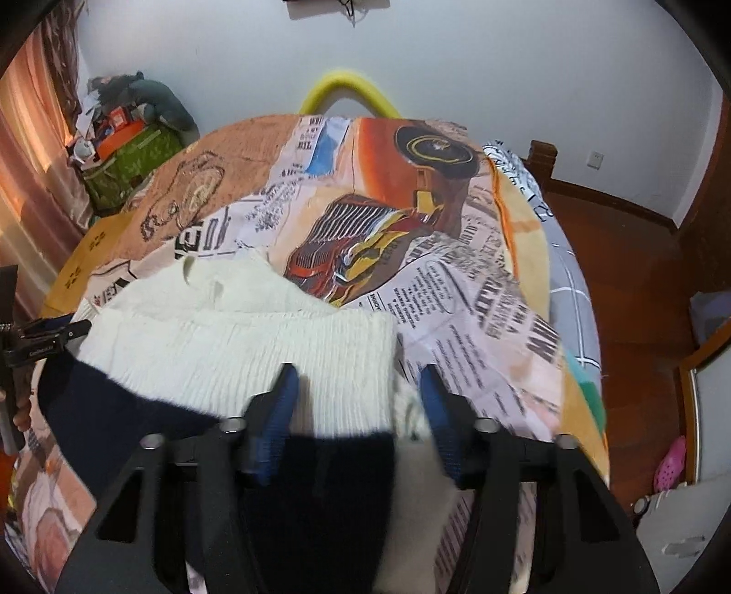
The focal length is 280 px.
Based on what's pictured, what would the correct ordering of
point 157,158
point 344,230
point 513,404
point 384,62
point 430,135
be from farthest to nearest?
point 157,158 → point 384,62 → point 430,135 → point 344,230 → point 513,404

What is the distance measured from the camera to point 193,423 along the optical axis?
112mm

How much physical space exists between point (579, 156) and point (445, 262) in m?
1.460

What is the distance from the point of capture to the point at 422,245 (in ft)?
0.613

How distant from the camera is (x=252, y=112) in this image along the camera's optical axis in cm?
109.4

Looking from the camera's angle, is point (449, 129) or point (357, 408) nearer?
point (357, 408)

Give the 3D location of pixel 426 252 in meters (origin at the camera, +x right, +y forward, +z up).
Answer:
(0.045, 0.181, 0.034)

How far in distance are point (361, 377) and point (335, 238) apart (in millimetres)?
129

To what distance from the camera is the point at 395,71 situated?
0.865 meters

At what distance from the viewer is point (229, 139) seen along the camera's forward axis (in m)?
0.500

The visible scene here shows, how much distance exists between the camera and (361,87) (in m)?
0.931

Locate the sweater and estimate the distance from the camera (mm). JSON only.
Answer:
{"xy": [238, 338], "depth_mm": 147}

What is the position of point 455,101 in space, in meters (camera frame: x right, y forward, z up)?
(0.418, 0.921, 0.860)

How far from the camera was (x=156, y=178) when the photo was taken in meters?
0.522

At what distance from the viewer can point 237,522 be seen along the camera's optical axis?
0.138ft

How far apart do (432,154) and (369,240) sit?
0.275m

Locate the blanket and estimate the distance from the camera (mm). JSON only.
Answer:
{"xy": [457, 292], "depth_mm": 159}

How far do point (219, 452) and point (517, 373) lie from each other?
132 millimetres

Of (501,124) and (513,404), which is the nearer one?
(513,404)
